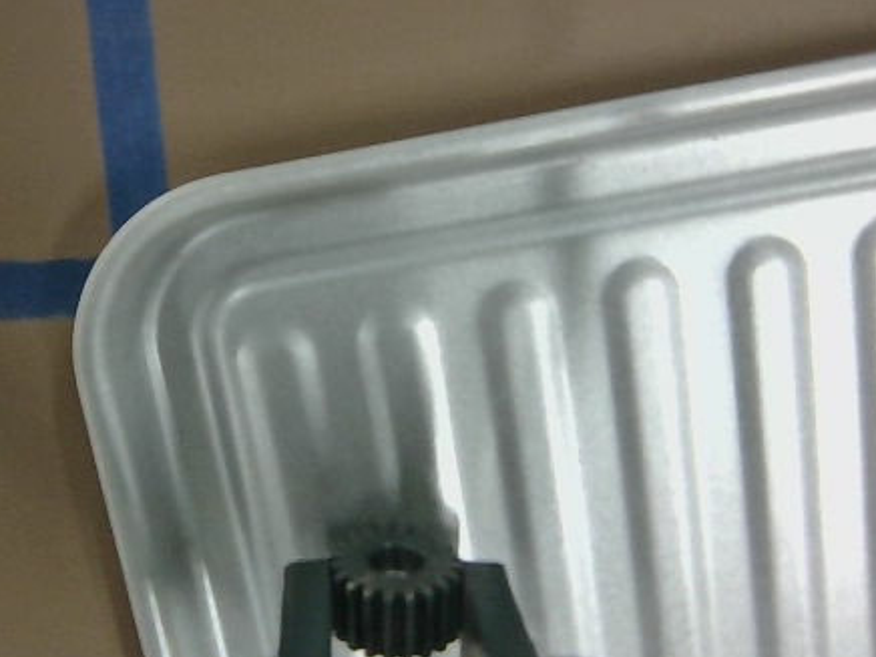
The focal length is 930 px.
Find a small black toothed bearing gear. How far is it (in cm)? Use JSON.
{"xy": [394, 571], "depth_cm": 14.7}
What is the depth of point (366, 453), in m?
0.159
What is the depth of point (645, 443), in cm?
15.8
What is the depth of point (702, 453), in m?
0.158
